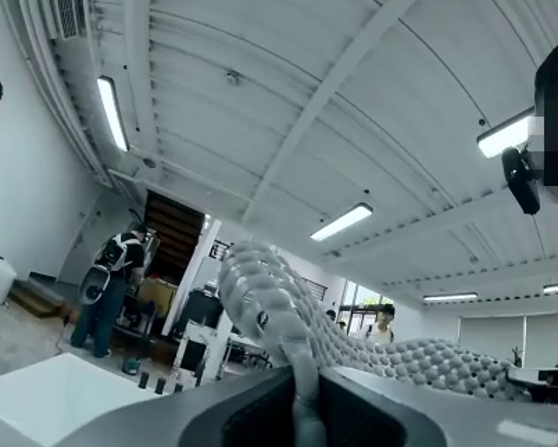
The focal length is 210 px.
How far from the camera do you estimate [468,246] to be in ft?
10.796

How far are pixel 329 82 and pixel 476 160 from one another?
6.829 feet

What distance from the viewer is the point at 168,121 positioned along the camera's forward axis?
2.992m

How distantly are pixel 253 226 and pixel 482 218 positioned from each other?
439.2 centimetres

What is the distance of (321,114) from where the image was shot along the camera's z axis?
2429 millimetres

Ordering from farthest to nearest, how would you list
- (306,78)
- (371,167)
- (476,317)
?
(476,317) → (371,167) → (306,78)

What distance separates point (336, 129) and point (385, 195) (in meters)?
1.330

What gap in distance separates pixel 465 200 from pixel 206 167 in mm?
4313

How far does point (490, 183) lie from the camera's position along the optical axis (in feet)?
7.114

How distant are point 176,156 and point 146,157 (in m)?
0.577

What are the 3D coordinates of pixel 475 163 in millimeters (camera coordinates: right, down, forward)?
(2506, -935, 2085)

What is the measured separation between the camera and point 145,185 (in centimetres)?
404.7

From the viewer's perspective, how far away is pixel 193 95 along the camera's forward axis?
257.2cm

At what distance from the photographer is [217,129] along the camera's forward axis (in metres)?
2.977

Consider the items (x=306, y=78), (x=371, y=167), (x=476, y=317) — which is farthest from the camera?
(x=476, y=317)

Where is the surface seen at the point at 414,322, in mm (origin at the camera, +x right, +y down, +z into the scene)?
(3692, 2619, 4555)

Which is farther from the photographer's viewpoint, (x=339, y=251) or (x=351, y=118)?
(x=339, y=251)

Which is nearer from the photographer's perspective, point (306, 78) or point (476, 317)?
point (306, 78)

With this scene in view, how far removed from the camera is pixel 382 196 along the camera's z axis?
124.30 inches

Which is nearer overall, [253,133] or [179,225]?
[253,133]

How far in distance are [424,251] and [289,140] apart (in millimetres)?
3601

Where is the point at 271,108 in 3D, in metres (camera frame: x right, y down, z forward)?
(-0.116, -1.418, 2.540)

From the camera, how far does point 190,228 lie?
175.13 inches
